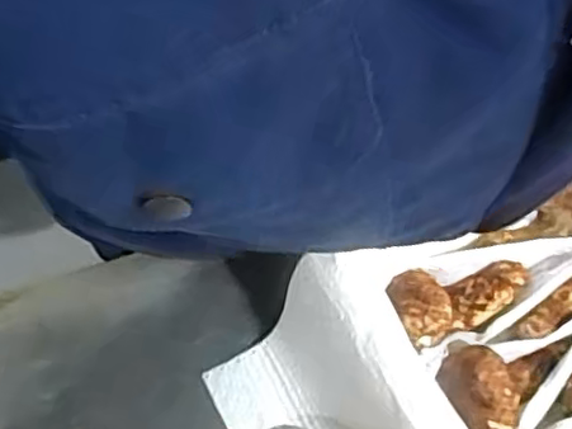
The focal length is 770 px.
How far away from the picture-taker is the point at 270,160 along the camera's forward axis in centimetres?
20.4

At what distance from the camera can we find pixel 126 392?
512 mm

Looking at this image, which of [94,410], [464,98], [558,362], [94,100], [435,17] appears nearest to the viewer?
[94,100]

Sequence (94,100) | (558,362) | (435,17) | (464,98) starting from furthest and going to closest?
(558,362) > (464,98) > (435,17) > (94,100)

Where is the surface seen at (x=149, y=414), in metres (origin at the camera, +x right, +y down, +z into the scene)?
(-0.089, 0.130, 0.504)

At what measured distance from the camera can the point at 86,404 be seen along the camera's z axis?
507 millimetres

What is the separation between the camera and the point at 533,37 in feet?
0.692

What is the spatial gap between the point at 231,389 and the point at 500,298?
0.605 ft

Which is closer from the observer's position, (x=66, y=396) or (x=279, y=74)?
(x=279, y=74)

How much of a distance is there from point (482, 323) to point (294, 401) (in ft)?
0.425

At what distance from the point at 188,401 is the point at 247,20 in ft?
1.239

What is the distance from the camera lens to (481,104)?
0.225m

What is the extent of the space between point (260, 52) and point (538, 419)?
33.5cm

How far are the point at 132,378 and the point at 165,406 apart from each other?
0.030 meters

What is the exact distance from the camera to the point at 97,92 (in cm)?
16.8

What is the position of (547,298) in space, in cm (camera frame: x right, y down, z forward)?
(16.0, 5.2, 46.8)

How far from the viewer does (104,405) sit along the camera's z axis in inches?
19.98

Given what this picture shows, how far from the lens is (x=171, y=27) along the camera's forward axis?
16.6 centimetres

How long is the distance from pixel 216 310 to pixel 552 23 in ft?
1.197

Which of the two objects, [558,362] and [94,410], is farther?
[94,410]

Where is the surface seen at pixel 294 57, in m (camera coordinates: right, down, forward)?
(0.002, -0.038, 0.186)

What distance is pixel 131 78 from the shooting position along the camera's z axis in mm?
169
